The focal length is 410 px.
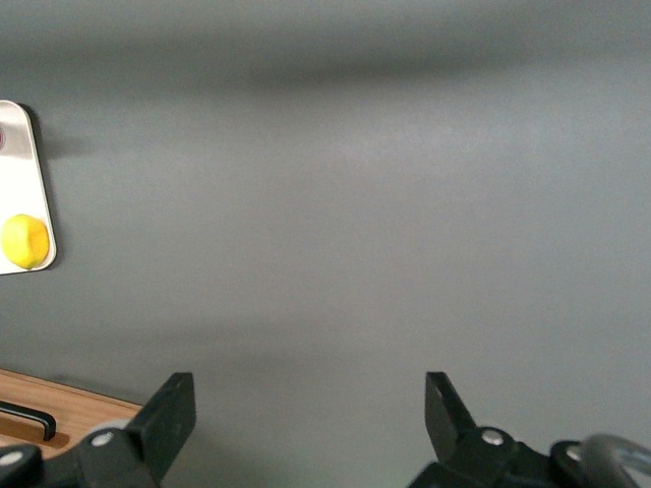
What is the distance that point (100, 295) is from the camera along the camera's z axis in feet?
2.057

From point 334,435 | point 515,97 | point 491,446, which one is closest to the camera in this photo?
point 491,446

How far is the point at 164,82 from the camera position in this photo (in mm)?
575

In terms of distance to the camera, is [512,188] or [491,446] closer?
[491,446]

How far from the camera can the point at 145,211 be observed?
1.986 ft

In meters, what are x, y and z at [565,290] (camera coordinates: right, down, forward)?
(0.353, 0.075, 0.615)

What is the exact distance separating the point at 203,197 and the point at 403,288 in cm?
33.0

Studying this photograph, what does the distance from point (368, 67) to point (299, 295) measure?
347 mm

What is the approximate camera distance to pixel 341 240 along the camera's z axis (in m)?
0.609

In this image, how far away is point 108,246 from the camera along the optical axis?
24.19 inches

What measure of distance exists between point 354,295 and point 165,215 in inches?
12.19

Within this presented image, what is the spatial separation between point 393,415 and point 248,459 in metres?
0.251

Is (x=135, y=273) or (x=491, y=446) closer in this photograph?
(x=491, y=446)

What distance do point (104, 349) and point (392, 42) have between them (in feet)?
2.084

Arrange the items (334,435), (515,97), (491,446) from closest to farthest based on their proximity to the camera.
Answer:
(491,446)
(515,97)
(334,435)

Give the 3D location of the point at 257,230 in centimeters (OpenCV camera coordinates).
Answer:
(-11.1, -1.6, 60.8)

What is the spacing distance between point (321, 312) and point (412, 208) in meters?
0.210

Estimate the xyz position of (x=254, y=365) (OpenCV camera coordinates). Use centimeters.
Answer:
(-12.2, 19.8, 64.2)

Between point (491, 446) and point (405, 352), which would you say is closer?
point (491, 446)

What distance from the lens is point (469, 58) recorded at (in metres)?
0.565

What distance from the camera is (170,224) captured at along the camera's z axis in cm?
60.8

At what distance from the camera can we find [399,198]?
597mm

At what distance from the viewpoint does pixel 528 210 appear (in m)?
0.595
